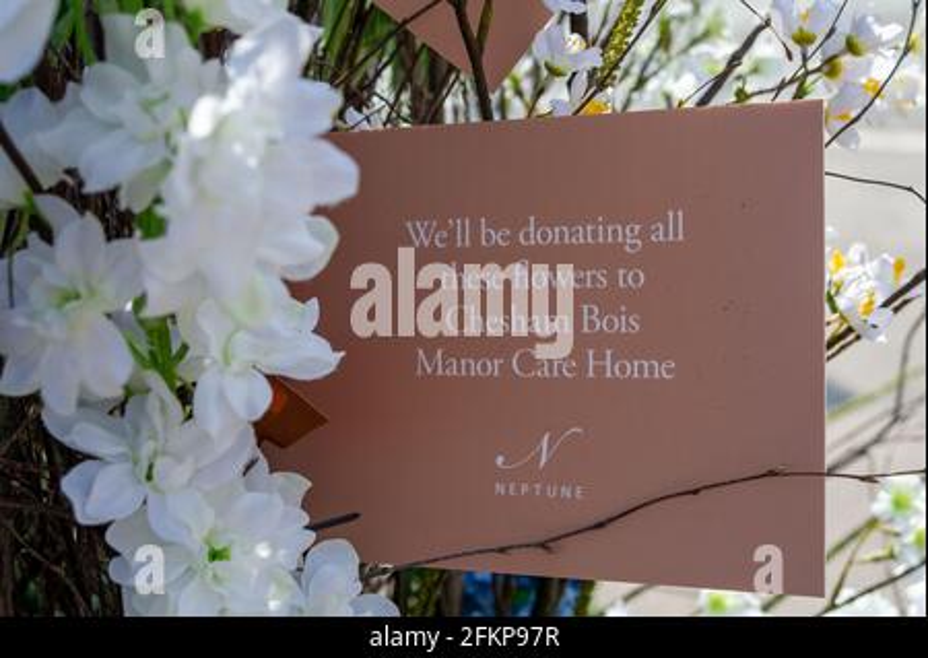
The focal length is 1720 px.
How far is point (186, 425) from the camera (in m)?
0.69
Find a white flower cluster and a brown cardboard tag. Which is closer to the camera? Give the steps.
White flower cluster: pixel (863, 289), depth ≈ 85.5 cm
Brown cardboard tag: pixel (627, 368), depth ≈ 75.5 cm
Comparison: 75.5 < 85.5
Closer: brown cardboard tag
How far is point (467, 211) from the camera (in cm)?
77.2
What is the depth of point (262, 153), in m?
0.61
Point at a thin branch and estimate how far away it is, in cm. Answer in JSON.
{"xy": [646, 506], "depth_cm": 75.7}
